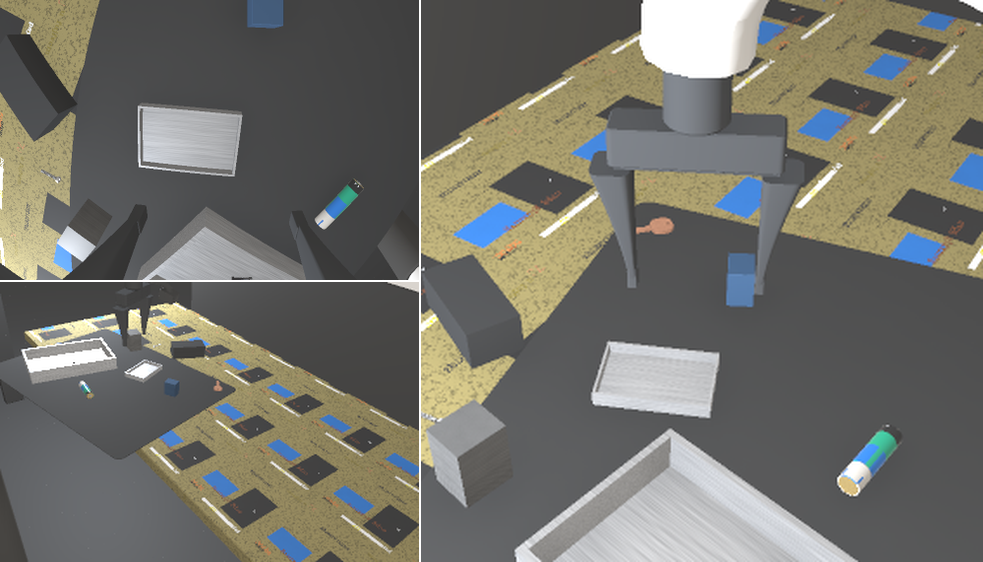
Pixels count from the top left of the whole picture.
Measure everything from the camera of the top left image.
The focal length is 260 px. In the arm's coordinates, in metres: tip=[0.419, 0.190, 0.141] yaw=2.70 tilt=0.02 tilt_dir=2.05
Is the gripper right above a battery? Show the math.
Battery: at (340, 203)
Going straight down, the gripper lands at: (219, 147)
Gap right in the image ≈ 0.135 m
Gap up in the image ≈ -0.060 m
Image right, in the arm's axes = (cos(yaw), sin(yaw)) = (cos(2.70), sin(2.70)) = (-0.904, 0.427)
Image up, in the arm's axes = (-sin(yaw), cos(yaw)) = (-0.427, -0.904)
Move = gap right × image right + gap up × image up = 0.135 × (-0.904, 0.427) + (-0.060) × (-0.427, -0.904) = (-0.096, 0.112) m
Target = tip + move = (0.419, 0.190) + (-0.096, 0.112) = (0.323, 0.302) m
Length of the move = √((-0.096)² + 0.112²) = 0.148 m
Lined up (within 0.02 m)? 0.148 ≥ 0.02, so no
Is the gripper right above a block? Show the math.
Block: at (265, 6)
Going straight down, the gripper lands at: (219, 147)
Gap right in the image ≈ 0.030 m
Gap up in the image ≈ 0.126 m
Image right, in the arm's axes = (cos(yaw), sin(yaw)) = (cos(2.70), sin(2.70)) = (-0.904, 0.427)
Image up, in the arm's axes = (-sin(yaw), cos(yaw)) = (-0.427, -0.904)
Move = gap right × image right + gap up × image up = 0.030 × (-0.904, 0.427) + 0.126 × (-0.427, -0.904) = (-0.081, -0.101) m
Target = tip + move = (0.419, 0.190) + (-0.081, -0.101) = (0.338, 0.089) m
Length of the move = √((-0.081)² + (-0.101)²) = 0.129 m
Lined up (within 0.02 m)? 0.129 ≥ 0.02, so no
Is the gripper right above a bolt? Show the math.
Bolt: at (51, 176)
Going straight down, the gripper lands at: (219, 147)
Gap right in the image ≈ -0.200 m
Gap up in the image ≈ -0.049 m
Image right, in the arm's axes = (cos(yaw), sin(yaw)) = (cos(2.70), sin(2.70)) = (-0.904, 0.427)
Image up, in the arm's axes = (-sin(yaw), cos(yaw)) = (-0.427, -0.904)
Move = gap right × image right + gap up × image up = -0.200 × (-0.904, 0.427) + (-0.049) × (-0.427, -0.904) = (0.202, -0.041) m
Target = tip + move = (0.419, 0.190) + (0.202, -0.041) = (0.621, 0.149) m
Length of the move = √(0.202² + (-0.041)²) = 0.206 m
Lined up (within 0.02 m)? 0.206 ≥ 0.02, so no
